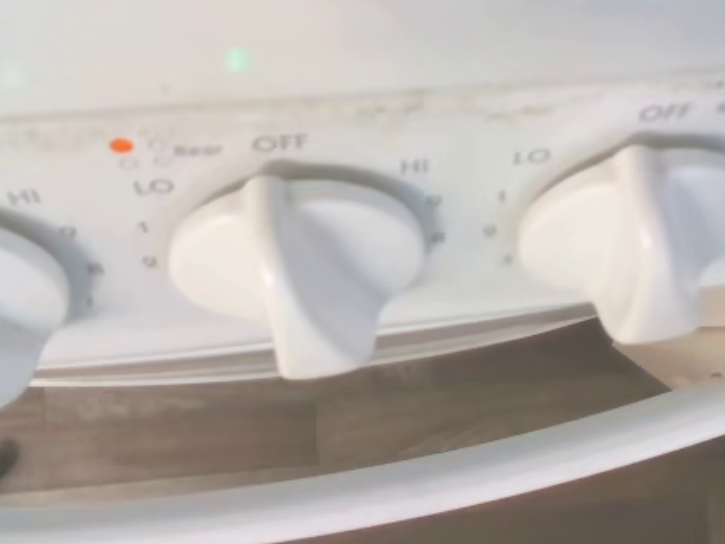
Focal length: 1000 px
Of the two, point 295,446 and the oven-door handle at 390,487, which is closest to the camera?
Answer: the oven-door handle at 390,487
farther from camera: point 668,494 than point 536,265?
Answer: yes
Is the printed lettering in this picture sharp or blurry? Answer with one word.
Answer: Blurry
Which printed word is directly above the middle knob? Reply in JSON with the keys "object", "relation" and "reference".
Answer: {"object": "the word OFF", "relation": "above", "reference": "middle knob"}
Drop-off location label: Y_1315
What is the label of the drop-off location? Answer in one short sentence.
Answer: The drop-off location label is Y_1315.
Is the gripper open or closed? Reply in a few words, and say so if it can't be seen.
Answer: No gripper in view
What distance separates point 339,62 from the camera? Round it. Don't use digits.
Answer: six inches
So how far away from us is point 658,308 in this picture? Round it. Don't use digits.
Answer: eight inches
